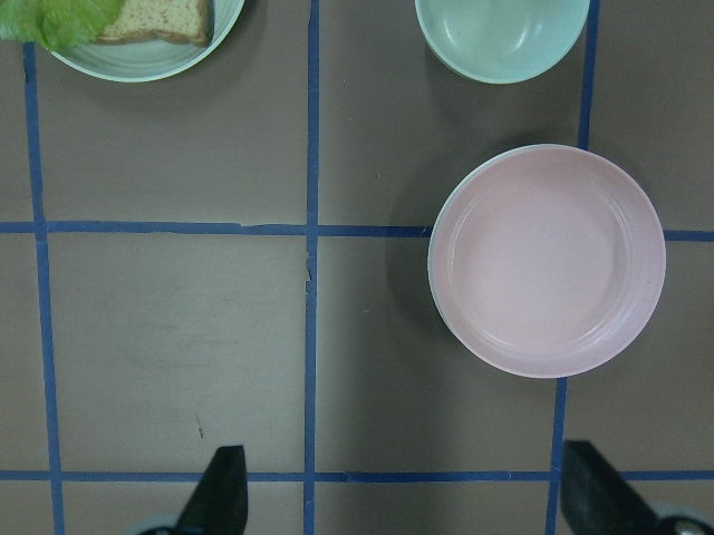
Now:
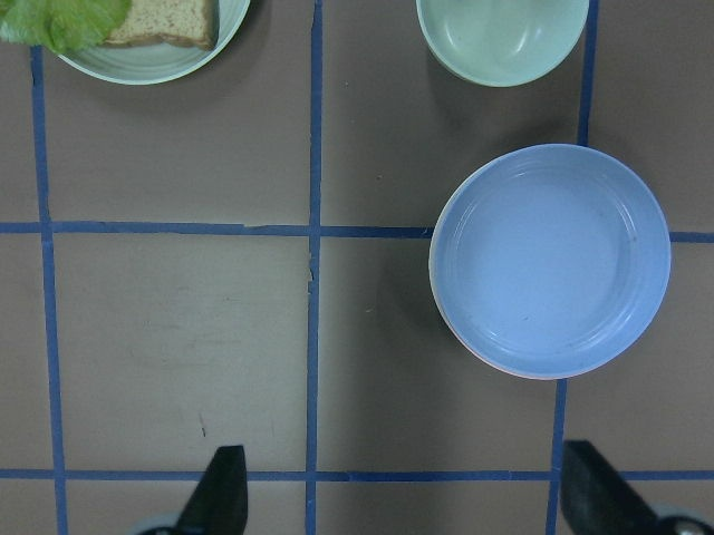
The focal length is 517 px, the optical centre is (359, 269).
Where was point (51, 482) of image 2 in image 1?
[48, 483]
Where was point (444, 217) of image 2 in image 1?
[443, 217]
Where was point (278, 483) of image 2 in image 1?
[276, 483]
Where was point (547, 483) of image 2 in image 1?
[546, 483]
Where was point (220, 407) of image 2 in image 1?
[217, 408]
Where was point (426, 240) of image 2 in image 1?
[425, 239]
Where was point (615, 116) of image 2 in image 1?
[615, 114]
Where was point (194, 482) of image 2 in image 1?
[193, 483]
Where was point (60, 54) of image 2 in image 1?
[53, 51]
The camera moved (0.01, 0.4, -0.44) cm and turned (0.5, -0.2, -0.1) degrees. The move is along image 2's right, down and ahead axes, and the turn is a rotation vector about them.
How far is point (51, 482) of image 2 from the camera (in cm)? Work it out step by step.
Match in image 1: (48, 483)
Lens distortion: small
Corrected for the turn = (48, 483) rotated by (-0.5, 0.2, 0.1) degrees = (49, 487)
Shift in y = 487 − 482 = 5 px, too small to triangulate
Depth ≈ 49.6 cm
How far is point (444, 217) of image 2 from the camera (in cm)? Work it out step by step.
Match in image 1: (443, 217)
Lens distortion: small
Corrected for the turn = (443, 217) rotated by (-0.5, 0.2, 0.1) degrees = (445, 222)
Shift in y = 222 − 217 = 5 px, too small to triangulate
Depth ≈ 44.5 cm
